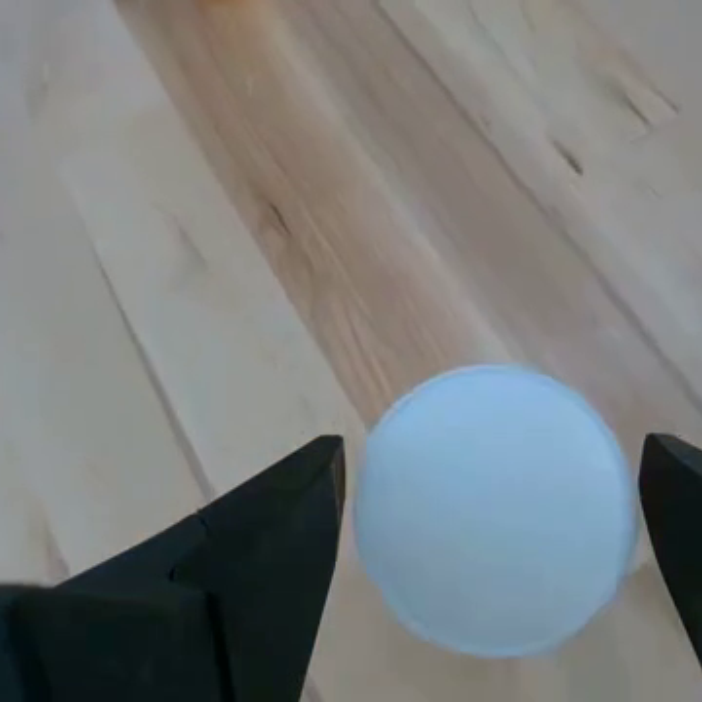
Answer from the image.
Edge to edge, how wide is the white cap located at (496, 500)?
1.7 in
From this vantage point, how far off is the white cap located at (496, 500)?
3.8 in
